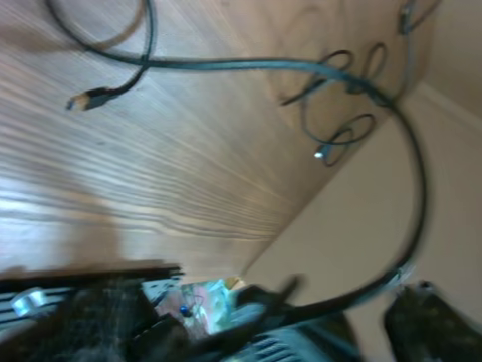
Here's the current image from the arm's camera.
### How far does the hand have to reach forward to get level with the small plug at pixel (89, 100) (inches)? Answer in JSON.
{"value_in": 8.4}

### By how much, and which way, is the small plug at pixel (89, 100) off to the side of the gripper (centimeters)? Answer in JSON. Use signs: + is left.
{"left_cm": 15.1}

